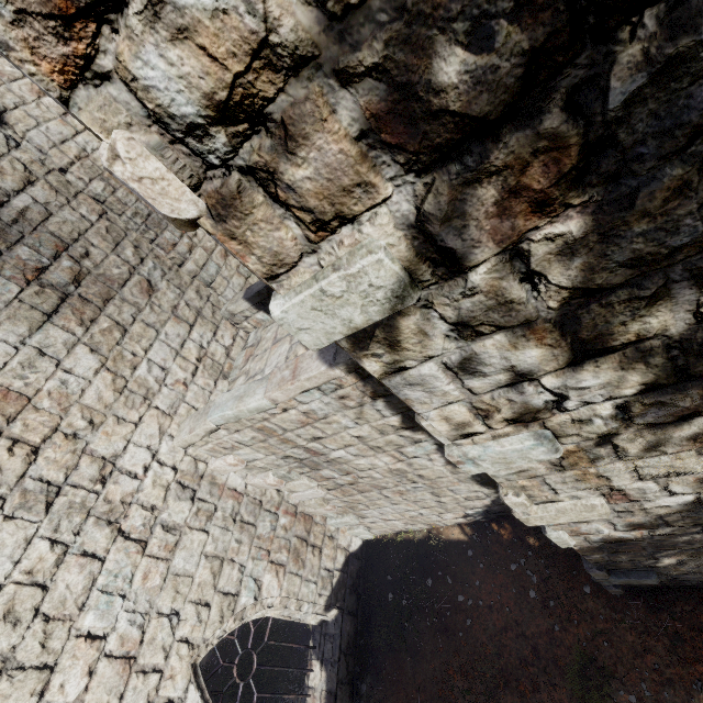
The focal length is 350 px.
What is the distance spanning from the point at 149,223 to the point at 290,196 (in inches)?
285

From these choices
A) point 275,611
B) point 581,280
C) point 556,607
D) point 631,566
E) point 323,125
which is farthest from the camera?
point 275,611

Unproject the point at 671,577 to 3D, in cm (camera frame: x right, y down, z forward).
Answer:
(422, 298, 464)

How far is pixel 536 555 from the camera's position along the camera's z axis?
21.2ft

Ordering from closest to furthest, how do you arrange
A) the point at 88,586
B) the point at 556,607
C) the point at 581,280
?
1. the point at 581,280
2. the point at 88,586
3. the point at 556,607

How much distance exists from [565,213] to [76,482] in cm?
642

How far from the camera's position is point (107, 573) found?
4898 mm

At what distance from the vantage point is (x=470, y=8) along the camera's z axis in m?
0.84

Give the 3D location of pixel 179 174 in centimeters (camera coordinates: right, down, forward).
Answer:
(-59, -61, 120)

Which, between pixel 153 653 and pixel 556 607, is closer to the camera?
pixel 153 653

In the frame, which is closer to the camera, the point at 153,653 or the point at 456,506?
the point at 153,653

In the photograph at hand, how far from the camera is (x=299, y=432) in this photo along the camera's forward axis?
522 cm

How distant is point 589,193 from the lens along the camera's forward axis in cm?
114

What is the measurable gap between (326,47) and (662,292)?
1489 millimetres

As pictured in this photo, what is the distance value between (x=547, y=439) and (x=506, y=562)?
19.6 feet

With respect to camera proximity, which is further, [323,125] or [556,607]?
[556,607]

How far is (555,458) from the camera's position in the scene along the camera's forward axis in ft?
8.06

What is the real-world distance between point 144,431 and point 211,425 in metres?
1.58

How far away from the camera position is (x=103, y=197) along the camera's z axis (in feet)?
21.3

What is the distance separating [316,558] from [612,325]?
26.3 ft

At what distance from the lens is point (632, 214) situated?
117 centimetres

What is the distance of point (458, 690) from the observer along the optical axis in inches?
243

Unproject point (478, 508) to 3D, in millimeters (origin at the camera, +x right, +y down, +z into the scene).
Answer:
(2500, 3084, 6926)
